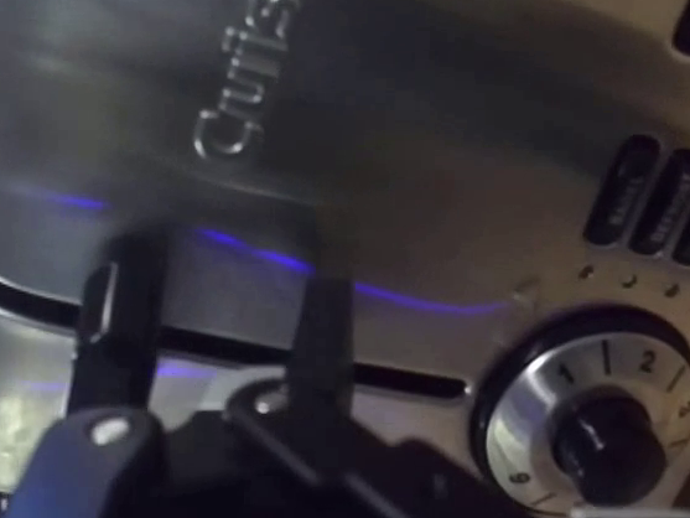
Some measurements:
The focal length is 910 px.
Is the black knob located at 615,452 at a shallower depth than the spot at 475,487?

no

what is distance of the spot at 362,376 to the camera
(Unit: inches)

7 inches

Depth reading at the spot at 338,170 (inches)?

6 inches

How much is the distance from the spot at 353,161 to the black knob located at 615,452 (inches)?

3 inches

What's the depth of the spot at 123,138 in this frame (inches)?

6 inches

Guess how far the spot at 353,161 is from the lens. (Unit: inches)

6 inches

